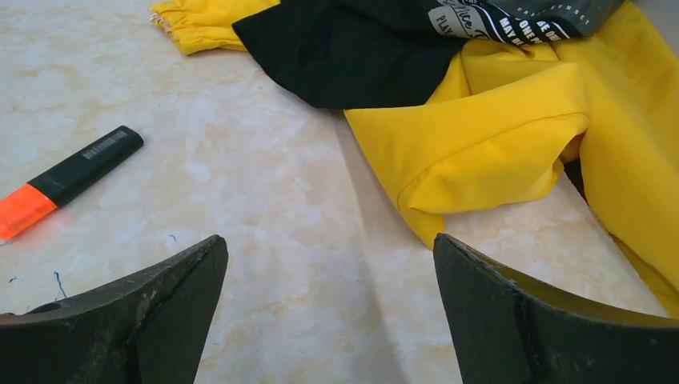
[request] Please say whether the marker lies to the right of the robot's hand.
[reply] no
[request] how far in front of the tool tip is the marker, along the approach
[reply] 2.5 inches
